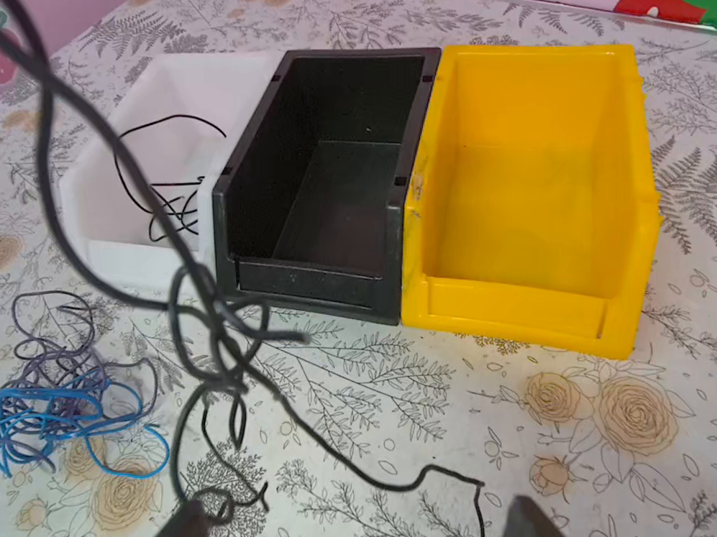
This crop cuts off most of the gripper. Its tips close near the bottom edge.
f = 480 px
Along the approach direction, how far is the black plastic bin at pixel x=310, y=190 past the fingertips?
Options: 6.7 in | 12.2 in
12.2 in
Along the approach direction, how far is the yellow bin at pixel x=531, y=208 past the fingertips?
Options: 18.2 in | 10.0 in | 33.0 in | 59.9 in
10.0 in
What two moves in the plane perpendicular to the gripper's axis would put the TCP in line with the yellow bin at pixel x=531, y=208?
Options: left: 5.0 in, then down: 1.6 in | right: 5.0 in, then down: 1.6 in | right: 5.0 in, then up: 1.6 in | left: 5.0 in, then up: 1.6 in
right: 5.0 in, then down: 1.6 in
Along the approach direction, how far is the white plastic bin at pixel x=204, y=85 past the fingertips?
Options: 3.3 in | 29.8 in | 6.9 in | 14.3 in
14.3 in
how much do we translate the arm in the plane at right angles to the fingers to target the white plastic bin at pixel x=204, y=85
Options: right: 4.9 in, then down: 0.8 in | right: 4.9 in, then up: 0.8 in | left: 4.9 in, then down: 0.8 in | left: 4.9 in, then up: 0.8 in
left: 4.9 in, then up: 0.8 in
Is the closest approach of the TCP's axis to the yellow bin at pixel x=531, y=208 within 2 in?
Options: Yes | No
No
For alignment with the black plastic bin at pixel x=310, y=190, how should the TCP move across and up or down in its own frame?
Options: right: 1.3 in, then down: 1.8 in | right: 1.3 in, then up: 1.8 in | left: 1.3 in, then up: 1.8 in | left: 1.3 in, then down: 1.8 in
left: 1.3 in, then down: 1.8 in
